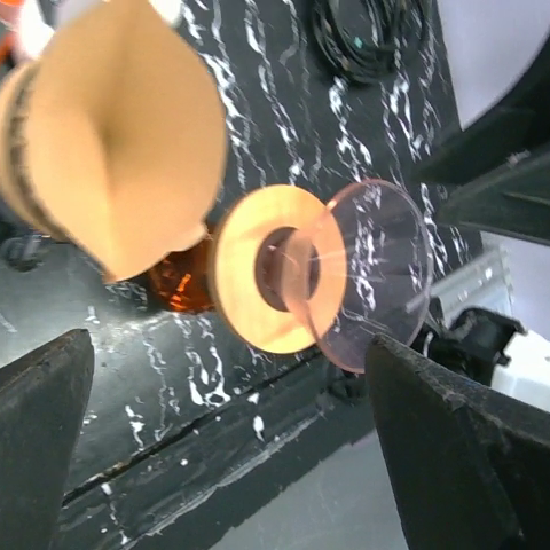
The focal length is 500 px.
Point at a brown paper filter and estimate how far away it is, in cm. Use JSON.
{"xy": [120, 160], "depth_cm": 29.1}
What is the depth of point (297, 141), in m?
0.544
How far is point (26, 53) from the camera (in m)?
0.344
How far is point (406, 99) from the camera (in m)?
0.650
